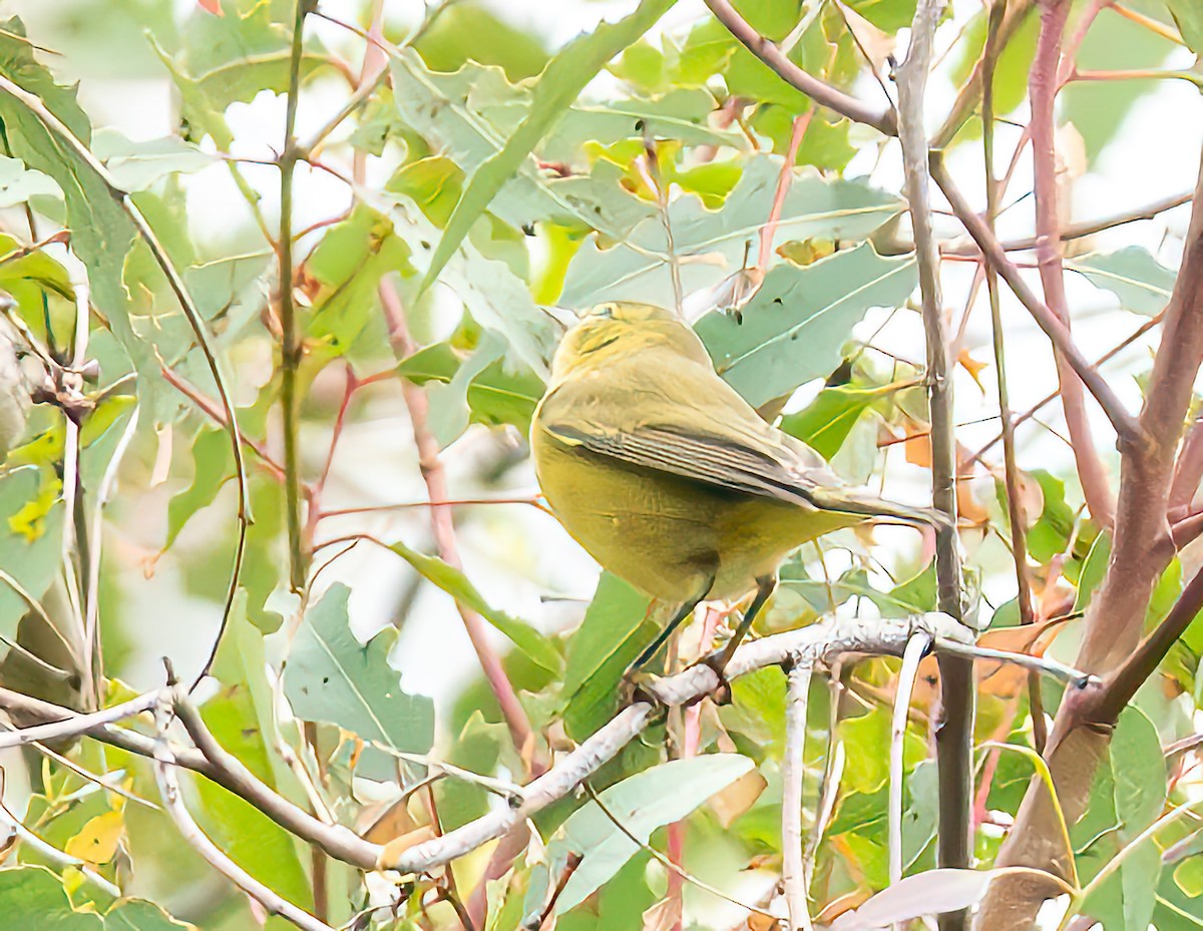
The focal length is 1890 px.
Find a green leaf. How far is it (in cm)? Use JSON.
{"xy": [722, 235], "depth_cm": 42.3}
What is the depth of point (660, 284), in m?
0.431
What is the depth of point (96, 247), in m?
0.346
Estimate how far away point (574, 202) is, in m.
0.418
